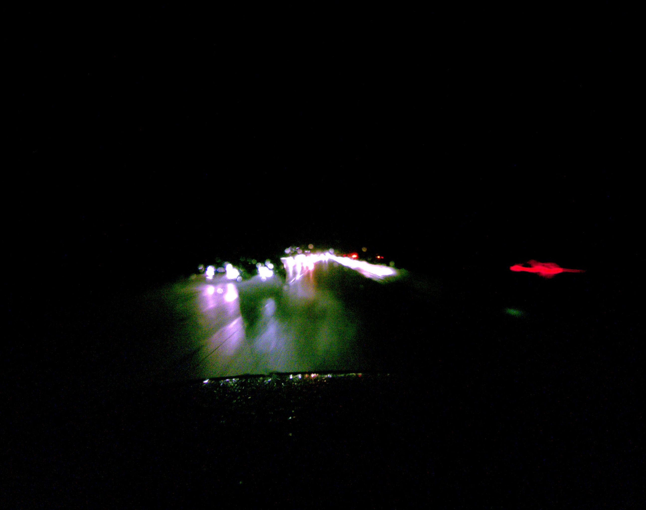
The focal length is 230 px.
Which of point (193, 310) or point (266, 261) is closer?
point (193, 310)

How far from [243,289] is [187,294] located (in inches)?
123

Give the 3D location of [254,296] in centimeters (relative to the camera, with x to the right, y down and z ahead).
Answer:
(-301, 170, 985)

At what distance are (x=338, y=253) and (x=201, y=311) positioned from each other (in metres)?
5.59

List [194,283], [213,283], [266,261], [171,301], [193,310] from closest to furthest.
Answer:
[193,310] → [171,301] → [266,261] → [213,283] → [194,283]

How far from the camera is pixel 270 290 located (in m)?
10.8

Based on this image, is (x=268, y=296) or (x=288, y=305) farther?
(x=268, y=296)

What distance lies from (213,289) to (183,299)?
249cm

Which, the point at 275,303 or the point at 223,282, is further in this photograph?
the point at 223,282

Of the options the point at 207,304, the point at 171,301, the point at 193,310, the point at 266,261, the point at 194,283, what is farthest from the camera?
the point at 194,283

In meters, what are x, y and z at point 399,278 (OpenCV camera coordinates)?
(3.03, 0.85, 9.12)

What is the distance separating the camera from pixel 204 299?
939 cm

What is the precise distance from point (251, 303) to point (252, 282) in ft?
6.13

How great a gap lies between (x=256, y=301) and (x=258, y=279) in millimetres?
960

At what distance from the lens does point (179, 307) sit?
26.0 ft

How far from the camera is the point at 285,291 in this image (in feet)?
35.2

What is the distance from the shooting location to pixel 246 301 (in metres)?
9.20

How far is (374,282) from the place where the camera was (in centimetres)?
1273

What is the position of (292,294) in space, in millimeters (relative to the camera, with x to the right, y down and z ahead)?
(-1404, 1614, 9934)

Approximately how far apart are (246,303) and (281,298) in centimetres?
134

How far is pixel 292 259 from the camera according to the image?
5690cm

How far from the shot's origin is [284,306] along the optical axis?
757 cm

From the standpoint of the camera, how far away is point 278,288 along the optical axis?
11.8 meters
